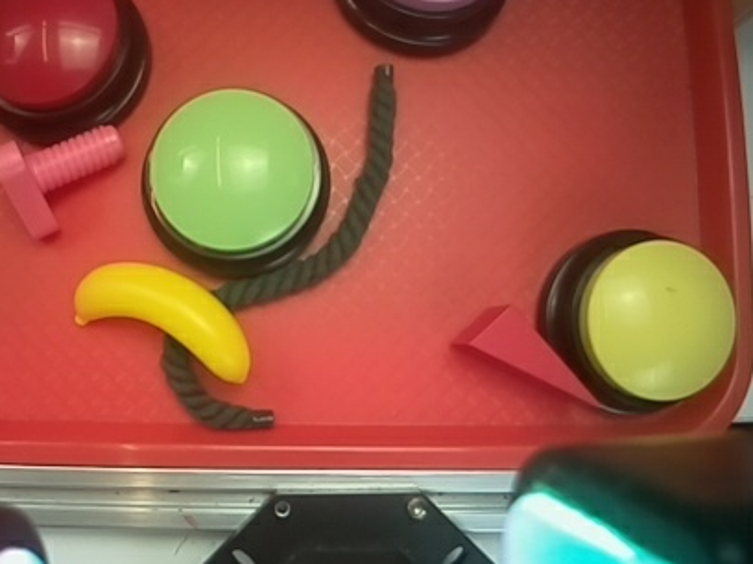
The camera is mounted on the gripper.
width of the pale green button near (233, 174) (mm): 72
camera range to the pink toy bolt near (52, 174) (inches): 10.5
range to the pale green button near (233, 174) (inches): 10.1
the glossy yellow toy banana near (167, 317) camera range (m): 0.260
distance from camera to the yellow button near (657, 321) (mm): 253
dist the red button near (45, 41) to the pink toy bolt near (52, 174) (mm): 56
